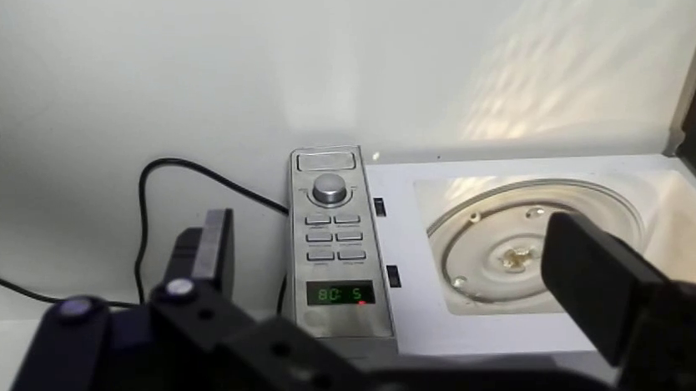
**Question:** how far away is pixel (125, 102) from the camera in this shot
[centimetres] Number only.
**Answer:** 57.4

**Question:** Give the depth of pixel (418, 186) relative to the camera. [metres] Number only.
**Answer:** 0.636

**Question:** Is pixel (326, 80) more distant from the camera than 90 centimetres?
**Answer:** no

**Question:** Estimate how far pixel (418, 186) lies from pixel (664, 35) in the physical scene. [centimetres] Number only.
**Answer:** 27.6

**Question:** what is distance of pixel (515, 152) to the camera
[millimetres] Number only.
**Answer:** 673

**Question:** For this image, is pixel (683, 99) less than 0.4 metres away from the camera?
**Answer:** no

